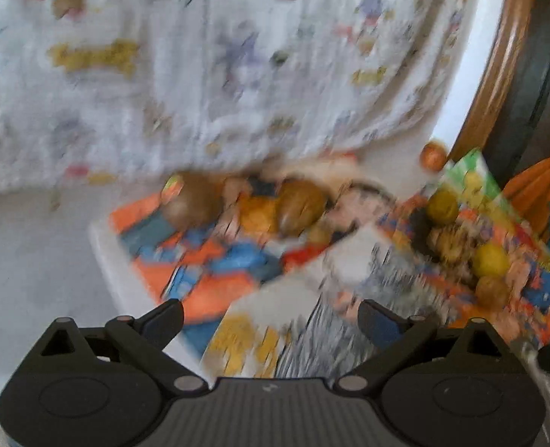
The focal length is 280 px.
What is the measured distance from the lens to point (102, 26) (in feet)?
0.438

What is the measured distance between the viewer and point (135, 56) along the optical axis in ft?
0.541

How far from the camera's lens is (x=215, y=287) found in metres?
0.220

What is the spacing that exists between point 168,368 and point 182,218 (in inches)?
7.59

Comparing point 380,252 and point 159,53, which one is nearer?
point 159,53

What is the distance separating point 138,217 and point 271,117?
168 millimetres

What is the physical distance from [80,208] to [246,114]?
0.189m

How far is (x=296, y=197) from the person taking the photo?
0.279 m

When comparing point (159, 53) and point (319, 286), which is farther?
point (319, 286)

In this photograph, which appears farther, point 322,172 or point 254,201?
point 322,172

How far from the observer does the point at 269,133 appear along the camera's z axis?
287 mm

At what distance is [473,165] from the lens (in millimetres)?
560

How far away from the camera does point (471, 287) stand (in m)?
0.298

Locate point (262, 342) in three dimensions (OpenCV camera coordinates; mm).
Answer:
(-9, 85, 189)

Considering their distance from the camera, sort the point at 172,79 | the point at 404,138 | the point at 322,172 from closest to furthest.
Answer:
1. the point at 172,79
2. the point at 322,172
3. the point at 404,138

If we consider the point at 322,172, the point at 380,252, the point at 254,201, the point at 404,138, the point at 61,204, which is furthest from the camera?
the point at 404,138

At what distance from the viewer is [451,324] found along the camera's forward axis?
0.797ft

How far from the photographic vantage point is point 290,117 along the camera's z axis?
0.952 ft

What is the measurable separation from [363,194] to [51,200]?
39.7cm

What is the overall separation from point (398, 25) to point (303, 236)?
1.003 feet

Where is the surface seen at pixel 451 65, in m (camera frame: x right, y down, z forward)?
(0.417, -0.377, 0.486)

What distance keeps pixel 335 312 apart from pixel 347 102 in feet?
0.823

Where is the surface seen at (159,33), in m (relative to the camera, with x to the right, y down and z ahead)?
(-0.086, -0.144, 0.163)
